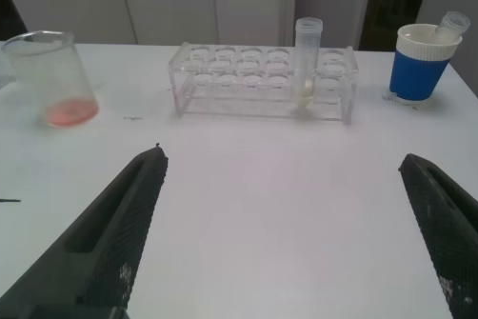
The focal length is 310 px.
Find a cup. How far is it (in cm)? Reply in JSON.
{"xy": [41, 51], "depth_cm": 35.4}
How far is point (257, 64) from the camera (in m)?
0.415
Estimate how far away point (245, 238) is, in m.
0.289
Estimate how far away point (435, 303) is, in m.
0.242
